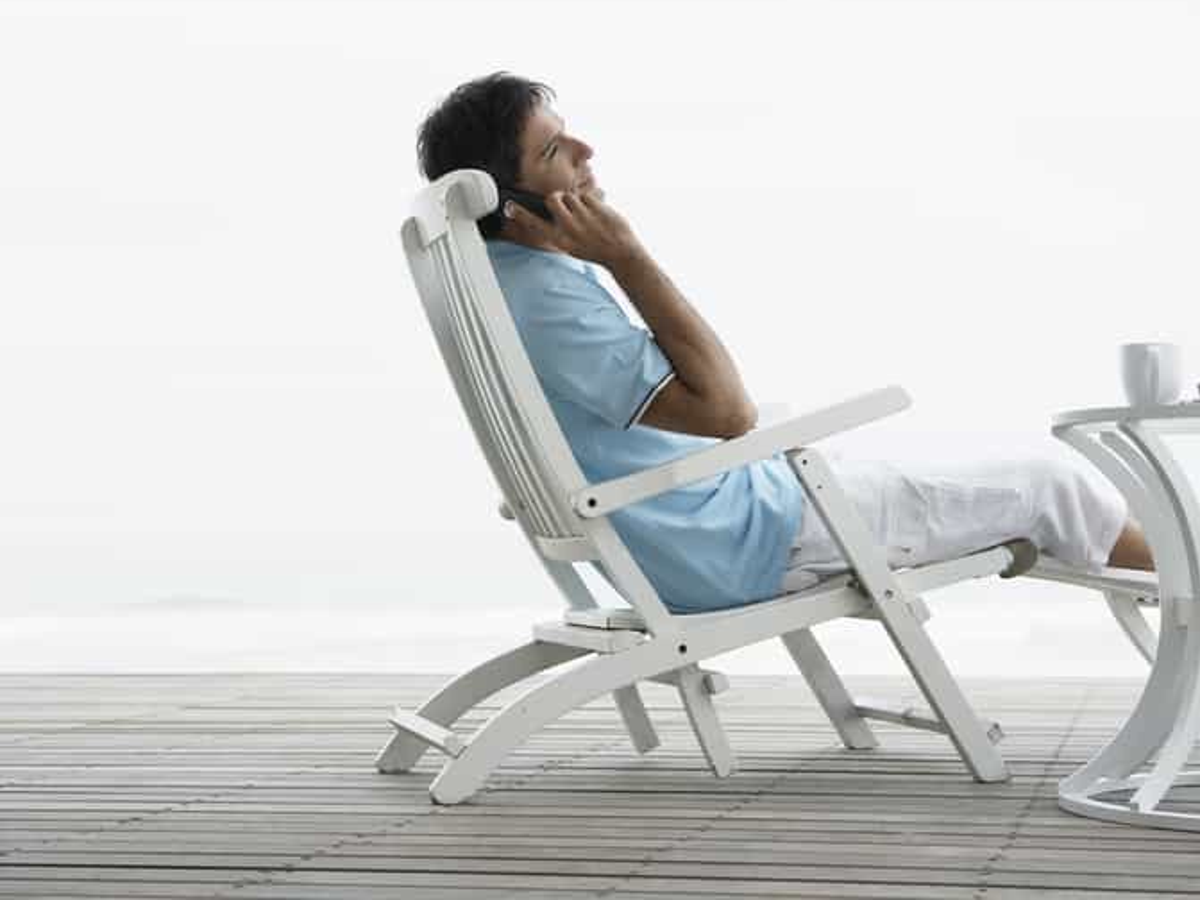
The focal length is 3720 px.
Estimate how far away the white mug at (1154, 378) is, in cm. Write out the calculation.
Edges: (1150, 341), (1150, 407)
Actual span ≈ 8.6 cm
Span in pixels = 407 - 341 = 66 px
Distance = focal length · actual span / span in pixels = 3720 · 8.6 / 66 = 484.7 cm
